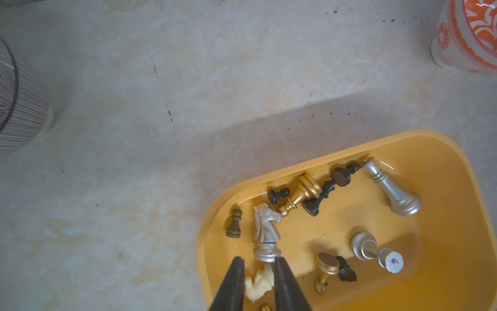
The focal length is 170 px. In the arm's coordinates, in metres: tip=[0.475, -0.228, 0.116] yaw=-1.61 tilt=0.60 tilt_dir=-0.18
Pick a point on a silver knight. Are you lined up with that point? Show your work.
Silver knight: pixel (266, 226)
Spot straight below the gripper: (244, 222)
Gap right in the picture: about 0.022 m
Gap up in the picture: about -0.001 m
Picture right, in the arm's axes = (cos(yaw), sin(yaw)) = (cos(-1.61), sin(-1.61)) = (-0.039, -0.999)
Picture up, in the arm's axes = (-sin(yaw), cos(yaw)) = (0.999, -0.039)
Move = gap right * picture right + gap up * picture up = 0.022 * (-0.039, -0.999) + (-0.001) * (0.999, -0.039) = (-0.002, -0.022) m
Target = tip + move = (0.475, -0.228) + (-0.002, -0.022) = (0.473, -0.250) m
Length of the move = sqrt((-0.002)^2 + (-0.022)^2) = 0.022 m
Lined up (within 0.02 m)? 0.022 >= 0.02, so no
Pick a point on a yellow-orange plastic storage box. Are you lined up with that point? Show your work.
Yellow-orange plastic storage box: pixel (451, 242)
Spot straight below the gripper: (244, 222)
Gap right in the picture: about 0.205 m
Gap up in the picture: about -0.016 m
Picture right, in the arm's axes = (cos(yaw), sin(yaw)) = (cos(-1.61), sin(-1.61)) = (-0.039, -0.999)
Picture up, in the arm's axes = (-sin(yaw), cos(yaw)) = (0.999, -0.039)
Move = gap right * picture right + gap up * picture up = 0.205 * (-0.039, -0.999) + (-0.016) * (0.999, -0.039) = (-0.024, -0.204) m
Target = tip + move = (0.475, -0.228) + (-0.024, -0.204) = (0.451, -0.432) m
Length of the move = sqrt((-0.024)^2 + (-0.204)^2) = 0.205 m
Lined up (within 0.02 m)? 0.205 >= 0.02, so no
